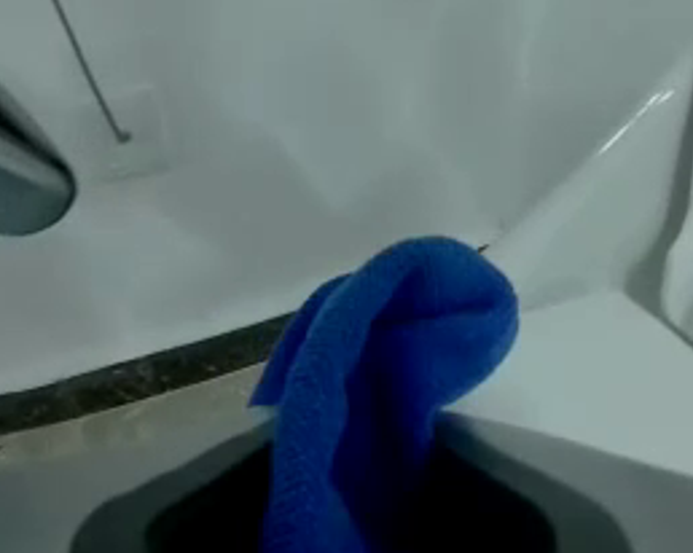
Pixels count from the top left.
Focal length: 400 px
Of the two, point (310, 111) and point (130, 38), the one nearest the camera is point (130, 38).
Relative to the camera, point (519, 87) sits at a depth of 57.5 centimetres.
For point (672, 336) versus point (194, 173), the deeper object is point (194, 173).
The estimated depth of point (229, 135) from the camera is 45.2 centimetres.
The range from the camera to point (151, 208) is 46.3 centimetres.
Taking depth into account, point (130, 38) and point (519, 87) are 56.1 centimetres apart.
